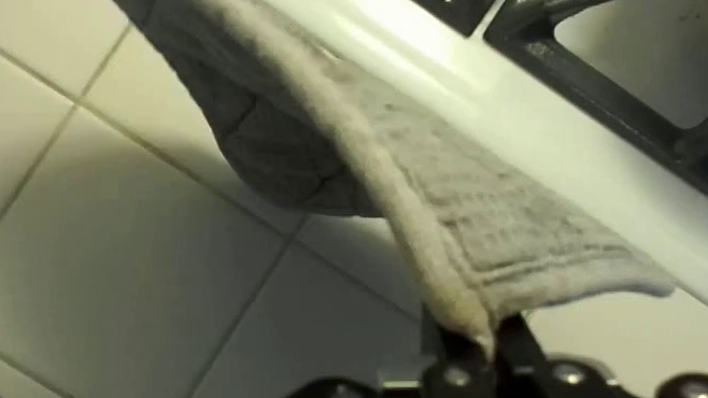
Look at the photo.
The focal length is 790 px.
The pot holder at [464, 188] — depth? Measure in millimetres.
Answer: 152 millimeters
Estimate the distance between the camera and the surface at [68, 122]. Measure in millimetres.
Answer: 350 millimeters
How far does the camera sit from the surface at [504, 222]? Measure in millimetres.
Answer: 154 millimeters
The surface at [71, 11] and the pot holder at [464, 188]: distance? Measure in millimetres.
Answer: 264 millimeters
The surface at [584, 114] from the surface at [312, 304], distance? Measure in millimetres.
Answer: 159 millimeters
